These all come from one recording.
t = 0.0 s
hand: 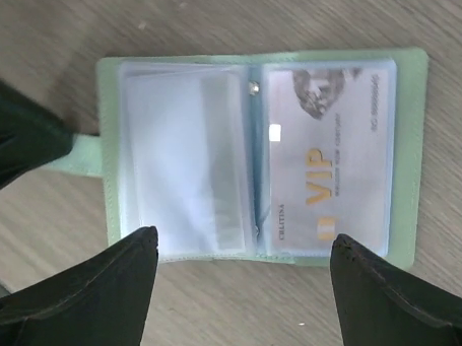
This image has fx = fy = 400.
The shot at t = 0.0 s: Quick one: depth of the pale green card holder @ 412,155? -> 18.6 cm
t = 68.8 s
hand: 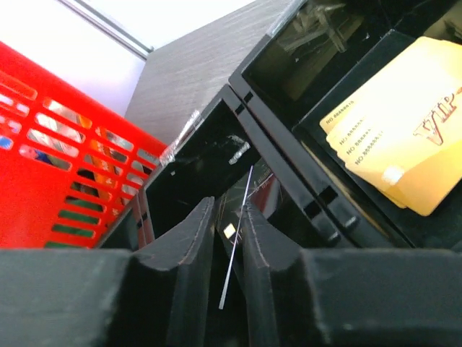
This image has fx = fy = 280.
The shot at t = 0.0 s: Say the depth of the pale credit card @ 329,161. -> 19.1 cm
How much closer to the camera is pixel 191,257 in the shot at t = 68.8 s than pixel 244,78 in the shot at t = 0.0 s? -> 11.7 cm
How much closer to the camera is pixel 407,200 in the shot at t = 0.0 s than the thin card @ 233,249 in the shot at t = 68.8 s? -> 4.9 cm
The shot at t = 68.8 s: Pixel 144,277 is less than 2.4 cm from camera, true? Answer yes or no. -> No
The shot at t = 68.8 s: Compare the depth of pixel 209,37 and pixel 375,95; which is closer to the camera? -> Pixel 375,95
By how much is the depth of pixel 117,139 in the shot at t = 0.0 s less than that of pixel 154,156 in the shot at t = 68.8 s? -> 11.8 cm
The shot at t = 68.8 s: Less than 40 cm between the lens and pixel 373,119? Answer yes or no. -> Yes
